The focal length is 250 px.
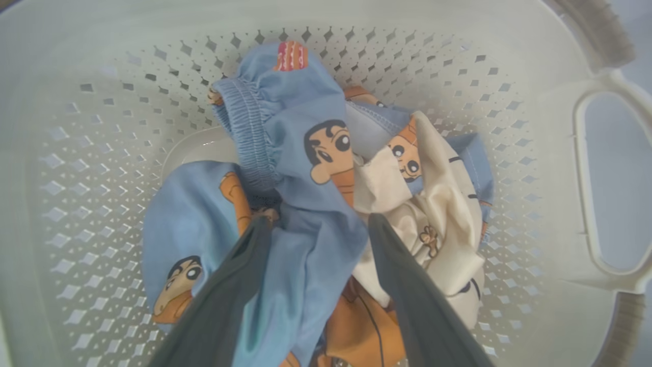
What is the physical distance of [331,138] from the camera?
0.331 ft

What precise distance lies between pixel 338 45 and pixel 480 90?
89 millimetres

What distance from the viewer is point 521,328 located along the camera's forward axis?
13.9 cm

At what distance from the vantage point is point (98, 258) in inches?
5.11

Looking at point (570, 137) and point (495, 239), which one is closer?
point (570, 137)

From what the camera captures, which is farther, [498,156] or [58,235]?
[498,156]

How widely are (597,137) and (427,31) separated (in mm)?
94

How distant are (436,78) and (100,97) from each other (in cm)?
18.2

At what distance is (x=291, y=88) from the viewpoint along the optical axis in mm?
100

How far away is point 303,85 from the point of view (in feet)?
0.330

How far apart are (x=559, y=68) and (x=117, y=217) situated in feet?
0.797

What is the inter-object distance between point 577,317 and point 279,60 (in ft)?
0.617

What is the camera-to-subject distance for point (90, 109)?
11.6cm

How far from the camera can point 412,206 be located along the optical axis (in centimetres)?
12.7

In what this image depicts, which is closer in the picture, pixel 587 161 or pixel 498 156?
pixel 587 161

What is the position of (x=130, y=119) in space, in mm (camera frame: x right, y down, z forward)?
(-106, -32, 134)

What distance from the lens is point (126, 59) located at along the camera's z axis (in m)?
0.109

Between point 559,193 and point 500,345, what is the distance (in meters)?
0.095

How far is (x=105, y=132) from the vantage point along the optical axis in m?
0.127

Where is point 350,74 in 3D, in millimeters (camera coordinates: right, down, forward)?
(16, -64, 154)

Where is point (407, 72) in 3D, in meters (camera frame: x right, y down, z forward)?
(0.051, -0.065, 0.154)
